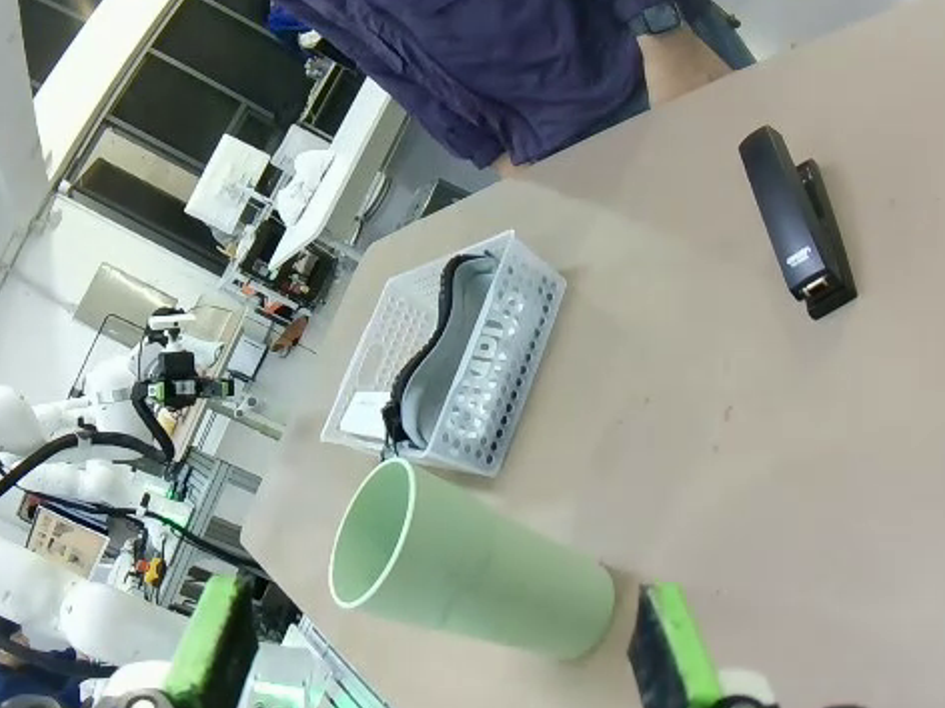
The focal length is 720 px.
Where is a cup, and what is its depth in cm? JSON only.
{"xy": [469, 569], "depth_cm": 36.8}
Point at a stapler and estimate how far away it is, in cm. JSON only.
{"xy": [799, 221], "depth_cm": 35.5}
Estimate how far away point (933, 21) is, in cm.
34.3
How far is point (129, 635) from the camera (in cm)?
91.2
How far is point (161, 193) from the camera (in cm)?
585.5
